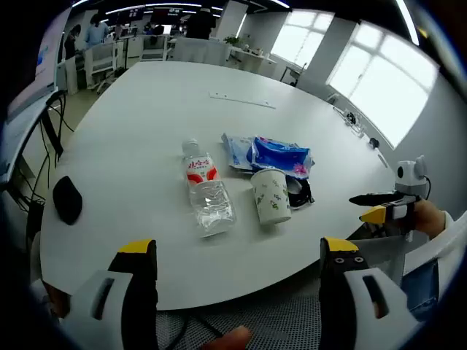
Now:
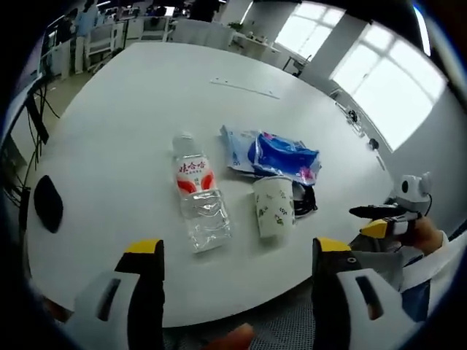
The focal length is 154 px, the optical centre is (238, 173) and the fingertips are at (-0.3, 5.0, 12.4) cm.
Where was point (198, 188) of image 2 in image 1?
[204, 179]
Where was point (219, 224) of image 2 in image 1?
[223, 213]
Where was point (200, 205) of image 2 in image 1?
[206, 196]
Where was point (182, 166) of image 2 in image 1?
[191, 163]
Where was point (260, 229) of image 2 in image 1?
[260, 216]
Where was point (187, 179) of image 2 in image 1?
[195, 173]
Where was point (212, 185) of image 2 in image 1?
[216, 177]
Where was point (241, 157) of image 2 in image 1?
[240, 158]
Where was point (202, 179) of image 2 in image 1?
[207, 172]
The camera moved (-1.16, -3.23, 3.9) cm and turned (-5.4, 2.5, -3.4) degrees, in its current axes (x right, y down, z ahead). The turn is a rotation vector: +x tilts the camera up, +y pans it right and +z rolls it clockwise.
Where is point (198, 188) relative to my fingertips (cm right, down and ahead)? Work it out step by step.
In image 1: (204, 179)
Lens distortion: small
Without the rotation = (204, 179) rotated by (5.4, -2.5, 3.4) degrees = (197, 162)
Shift in y = 162 - 188 = -26 px
Pixels from centre = 162 - 173 = -11 px
Depth = (focal length * move down - pixels from centre * move ahead) / shift = (154 * (-3.23) - (-11) * 3.9) / (-26) = (-497.42 - (-42.9)) / (-26) = -454.52 / (-26) = 17.5 cm
Right of the camera = (x - centre x) * depth / focal length = (198 - 238) * 17.5 / 154 = -4.5 cm
Down from the camera = (y - centre y) * depth / focal length = (188 - 173) * 17.5 / 154 = 1.7 cm
From the fingertips = (right, down, depth) - fingertips = (-4.5, 1.7, 17.5) - (-0.3, 5.0, 12.4) = (-4.2, -3.3, 5.1) cm
Between the fingers? no
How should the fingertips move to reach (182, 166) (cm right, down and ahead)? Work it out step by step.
In image 1: (191, 163)
Lens distortion: small
Without the rotation = (191, 163) rotated by (5.4, -2.5, 3.4) degrees = (184, 145)
Shift in y = 145 - 166 = -21 px
Pixels from centre = 145 - 173 = -28 px
Depth = (focal length * move down - pixels from centre * move ahead) / shift = (154 * (-3.23) - (-28) * 3.9) / (-21) = (-497.42 - (-109.2)) / (-21) = -388.22 / (-21) = 18.5 cm
Right of the camera ~ -7.0 cm
Down from the camera ~ -0.8 cm
From the fingertips = (right, down, depth) - fingertips = (-7.0, -0.8, 18.5) - (-0.3, 5.0, 12.4) = (-6.7, -5.8, 6.1) cm
Between the fingers? no
